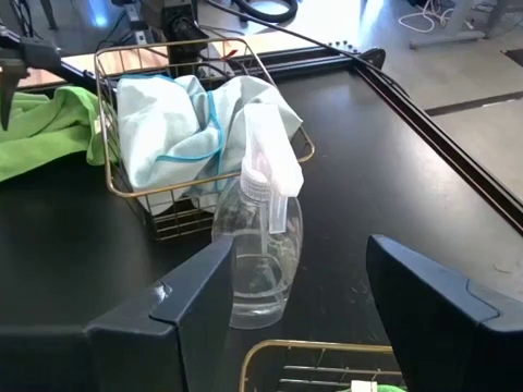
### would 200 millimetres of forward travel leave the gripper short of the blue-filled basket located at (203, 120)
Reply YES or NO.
YES

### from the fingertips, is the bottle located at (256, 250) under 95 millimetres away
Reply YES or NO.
NO

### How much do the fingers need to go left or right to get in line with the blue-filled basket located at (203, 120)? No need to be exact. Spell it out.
left: one hundred six millimetres

